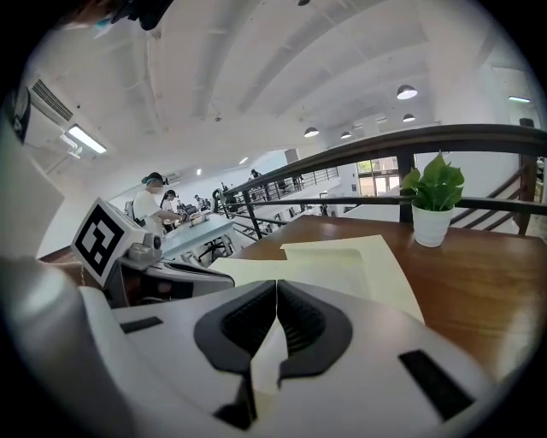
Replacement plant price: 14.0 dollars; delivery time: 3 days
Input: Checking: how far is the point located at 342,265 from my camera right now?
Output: Seen from the camera, the point located at 342,265 lies at a depth of 0.25 m.
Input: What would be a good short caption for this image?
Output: Gripper over a wooden table
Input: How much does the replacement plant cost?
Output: 14.0 dollars
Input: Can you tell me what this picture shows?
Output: A wide-angle view over a gripper's dark jaws shows pale yellow paper and a potted green plant on a brown wooden table, with a railing and people in a bright white hall behind.
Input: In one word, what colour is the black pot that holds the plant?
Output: White
